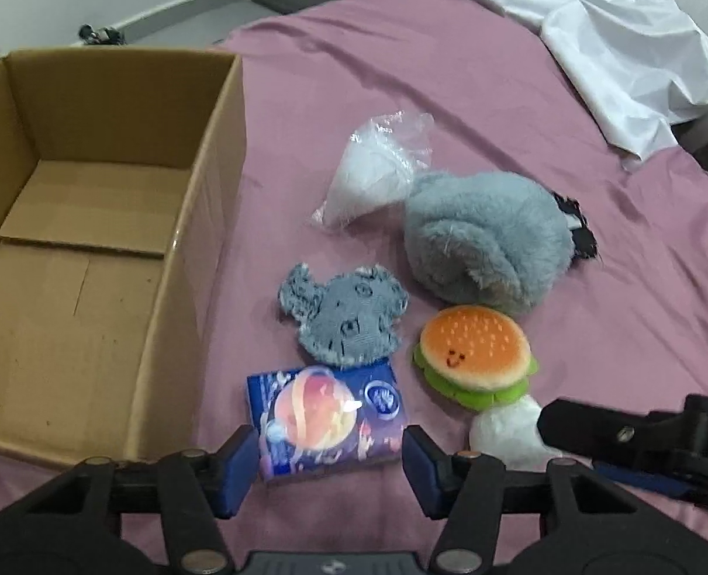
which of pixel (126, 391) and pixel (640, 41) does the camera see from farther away pixel (640, 41)
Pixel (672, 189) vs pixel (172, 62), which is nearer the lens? pixel (172, 62)
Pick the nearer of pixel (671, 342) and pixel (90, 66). pixel (90, 66)
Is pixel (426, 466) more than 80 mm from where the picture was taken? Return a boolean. true
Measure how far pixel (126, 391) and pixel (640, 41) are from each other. 770 mm
